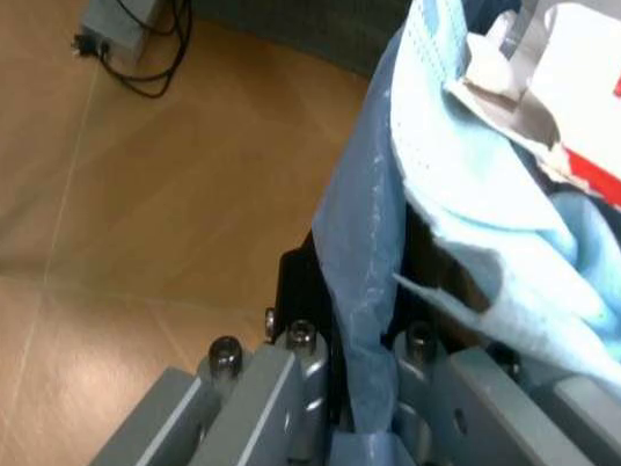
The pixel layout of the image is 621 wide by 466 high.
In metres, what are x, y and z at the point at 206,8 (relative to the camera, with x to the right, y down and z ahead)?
(-0.282, -0.457, 1.026)

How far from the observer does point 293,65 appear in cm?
108.7

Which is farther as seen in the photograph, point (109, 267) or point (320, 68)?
point (320, 68)

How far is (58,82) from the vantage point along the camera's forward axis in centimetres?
87.5

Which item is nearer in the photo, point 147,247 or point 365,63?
point 147,247

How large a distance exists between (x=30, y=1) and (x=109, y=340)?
66.0cm

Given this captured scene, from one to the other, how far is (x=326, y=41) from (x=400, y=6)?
246 mm

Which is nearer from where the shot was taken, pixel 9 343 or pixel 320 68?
pixel 9 343

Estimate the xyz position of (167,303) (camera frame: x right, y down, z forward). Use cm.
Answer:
(-31.1, 11.4, 81.4)

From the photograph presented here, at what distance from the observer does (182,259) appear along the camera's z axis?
0.848m

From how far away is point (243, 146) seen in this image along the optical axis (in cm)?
97.1

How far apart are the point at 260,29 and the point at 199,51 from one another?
0.576ft

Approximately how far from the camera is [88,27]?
88.8 centimetres

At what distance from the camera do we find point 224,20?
104.4 centimetres

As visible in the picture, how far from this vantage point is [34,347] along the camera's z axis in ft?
2.362

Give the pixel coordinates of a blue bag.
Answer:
(364, 277)

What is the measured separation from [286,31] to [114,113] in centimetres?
48.3

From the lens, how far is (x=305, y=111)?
3.463ft
